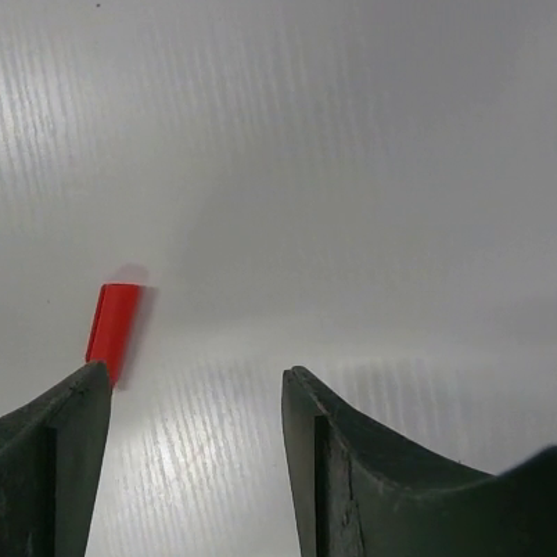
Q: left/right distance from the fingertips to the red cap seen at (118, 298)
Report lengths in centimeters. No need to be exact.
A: That's 3 centimeters left.
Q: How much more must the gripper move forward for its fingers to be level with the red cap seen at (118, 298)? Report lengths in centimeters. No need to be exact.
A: Roughly 4 centimeters.
